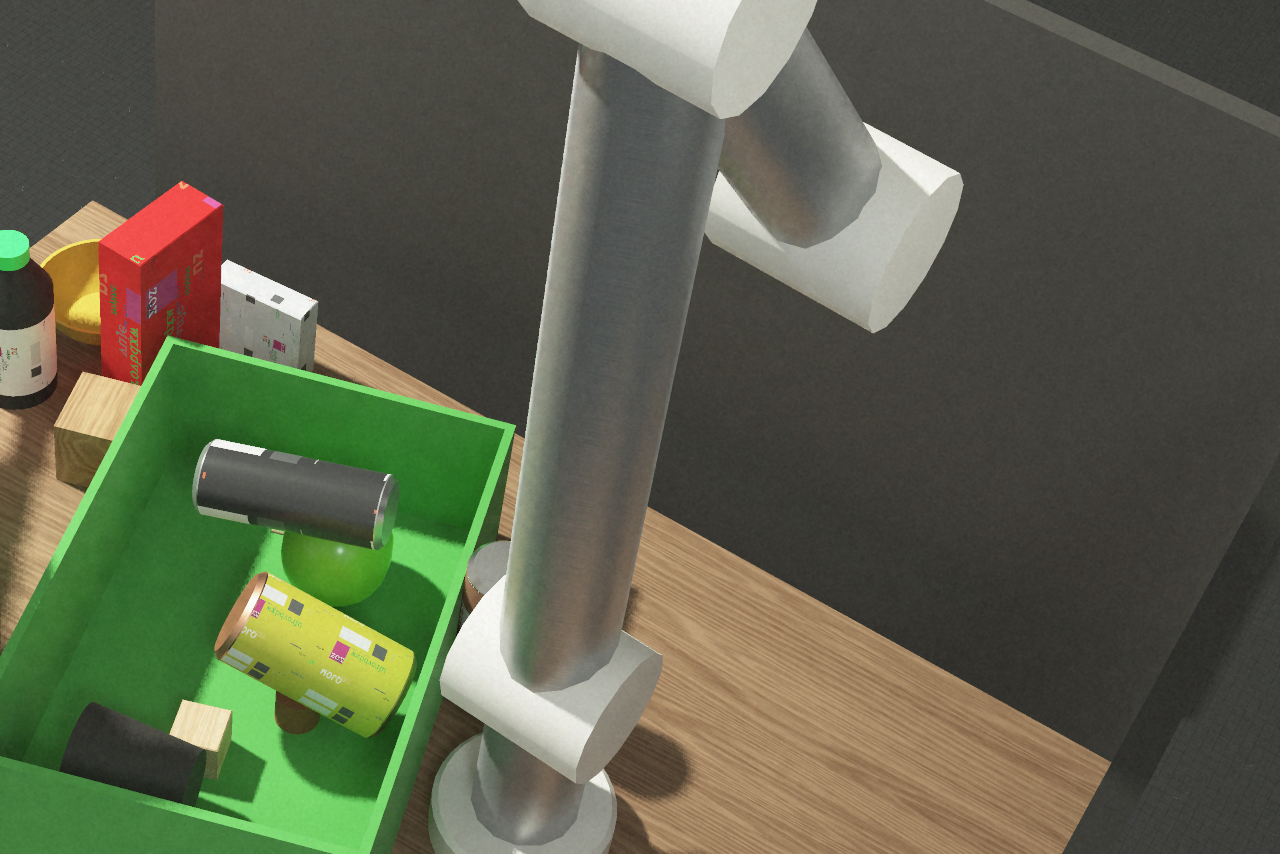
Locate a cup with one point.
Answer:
[133,756]

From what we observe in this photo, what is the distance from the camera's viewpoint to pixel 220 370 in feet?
5.274

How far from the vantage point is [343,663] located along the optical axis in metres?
1.464

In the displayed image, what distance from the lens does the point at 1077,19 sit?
391.5cm

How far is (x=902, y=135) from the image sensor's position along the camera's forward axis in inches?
59.45

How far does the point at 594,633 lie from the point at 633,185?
14.06 inches

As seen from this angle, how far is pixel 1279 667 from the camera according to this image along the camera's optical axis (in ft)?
9.676

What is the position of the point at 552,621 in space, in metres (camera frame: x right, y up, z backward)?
(-0.050, -0.112, -1.280)

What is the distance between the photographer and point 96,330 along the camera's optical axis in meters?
1.755

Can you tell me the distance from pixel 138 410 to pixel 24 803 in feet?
1.009

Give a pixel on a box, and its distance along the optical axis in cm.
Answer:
[160,281], 159.8 cm

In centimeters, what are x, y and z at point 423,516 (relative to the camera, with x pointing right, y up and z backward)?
(-16.3, -6.7, -167.5)

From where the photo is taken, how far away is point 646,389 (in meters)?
1.135

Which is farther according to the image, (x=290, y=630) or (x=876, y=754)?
(x=876, y=754)

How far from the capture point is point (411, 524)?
1.670 metres

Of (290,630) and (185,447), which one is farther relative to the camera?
(185,447)

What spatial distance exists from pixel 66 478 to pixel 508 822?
454 millimetres

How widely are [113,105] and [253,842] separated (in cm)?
221.8

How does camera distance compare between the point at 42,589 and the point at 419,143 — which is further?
the point at 419,143
